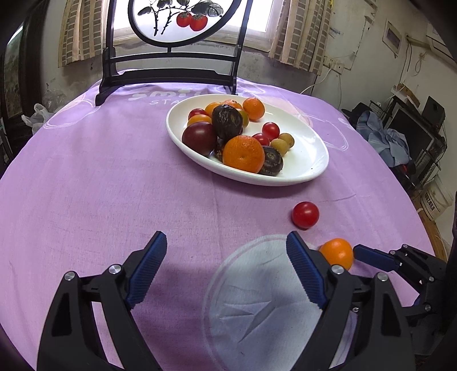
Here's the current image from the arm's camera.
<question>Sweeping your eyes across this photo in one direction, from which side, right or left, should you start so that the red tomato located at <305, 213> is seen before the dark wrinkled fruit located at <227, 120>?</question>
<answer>right</answer>
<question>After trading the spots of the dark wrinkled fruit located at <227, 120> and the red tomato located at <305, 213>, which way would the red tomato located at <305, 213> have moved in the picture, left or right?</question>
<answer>left</answer>
